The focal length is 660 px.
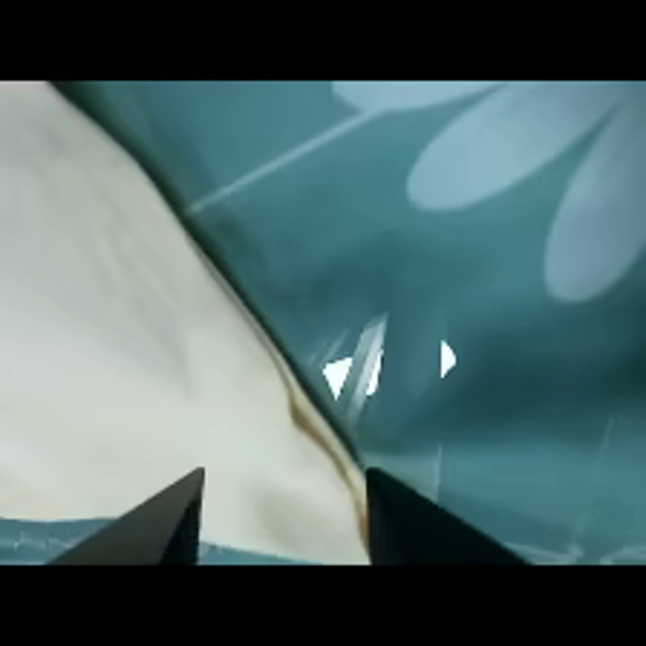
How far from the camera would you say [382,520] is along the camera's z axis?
174mm

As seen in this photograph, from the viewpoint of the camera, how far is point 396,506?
0.545 ft

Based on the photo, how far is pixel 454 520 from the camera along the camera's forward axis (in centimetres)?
15.4

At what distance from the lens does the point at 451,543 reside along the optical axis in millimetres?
141

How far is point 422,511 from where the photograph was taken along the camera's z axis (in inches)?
6.27

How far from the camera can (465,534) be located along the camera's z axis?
14.5 centimetres

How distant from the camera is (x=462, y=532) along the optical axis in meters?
0.147

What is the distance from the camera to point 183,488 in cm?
17.5
